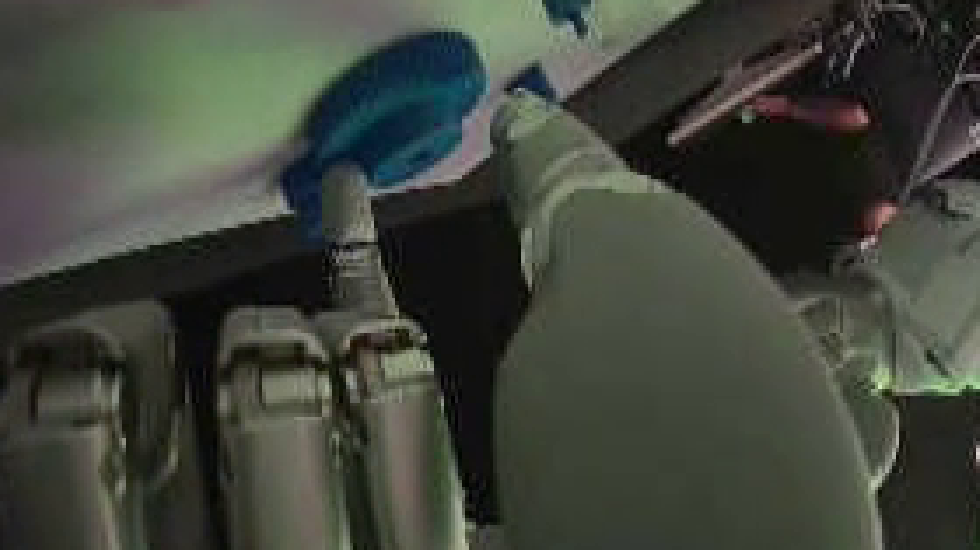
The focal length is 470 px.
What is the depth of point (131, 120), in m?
0.086
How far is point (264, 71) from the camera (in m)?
0.103
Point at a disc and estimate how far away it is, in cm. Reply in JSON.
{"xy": [390, 106], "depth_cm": 13.1}
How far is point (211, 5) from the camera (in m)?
0.074
